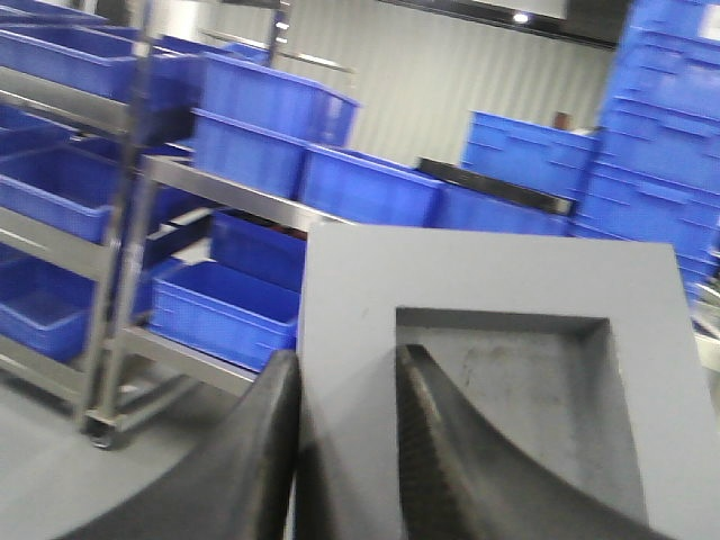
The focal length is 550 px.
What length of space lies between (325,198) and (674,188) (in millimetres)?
845

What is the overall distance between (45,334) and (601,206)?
1.626 m

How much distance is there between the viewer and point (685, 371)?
5.09 inches

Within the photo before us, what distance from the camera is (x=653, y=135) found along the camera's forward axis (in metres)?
1.343

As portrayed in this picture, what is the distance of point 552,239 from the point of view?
139 millimetres

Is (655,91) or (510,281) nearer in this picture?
(510,281)

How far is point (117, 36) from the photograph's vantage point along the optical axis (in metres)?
1.944

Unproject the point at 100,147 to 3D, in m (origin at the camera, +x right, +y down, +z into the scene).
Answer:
(-0.908, -0.359, 2.050)

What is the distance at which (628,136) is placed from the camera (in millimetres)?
1357

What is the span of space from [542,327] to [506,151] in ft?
4.617

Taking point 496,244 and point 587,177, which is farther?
point 587,177

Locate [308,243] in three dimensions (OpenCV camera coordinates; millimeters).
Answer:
(-9, 0, 135)

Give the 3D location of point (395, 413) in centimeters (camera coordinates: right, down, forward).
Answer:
(1.0, 3.6, 11.9)

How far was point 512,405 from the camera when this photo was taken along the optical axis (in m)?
0.130

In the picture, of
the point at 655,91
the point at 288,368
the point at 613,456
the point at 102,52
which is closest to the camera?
the point at 288,368

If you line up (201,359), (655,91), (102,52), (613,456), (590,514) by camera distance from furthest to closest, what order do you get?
1. (102,52)
2. (201,359)
3. (655,91)
4. (613,456)
5. (590,514)

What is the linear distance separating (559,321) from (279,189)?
1.403m

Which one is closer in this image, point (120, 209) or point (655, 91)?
point (655, 91)

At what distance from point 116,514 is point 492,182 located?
1427 mm

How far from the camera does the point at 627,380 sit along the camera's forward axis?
0.124m

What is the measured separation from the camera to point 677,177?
1335 mm

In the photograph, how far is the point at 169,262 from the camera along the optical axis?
184.8 centimetres

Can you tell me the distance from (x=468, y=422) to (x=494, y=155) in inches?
57.58
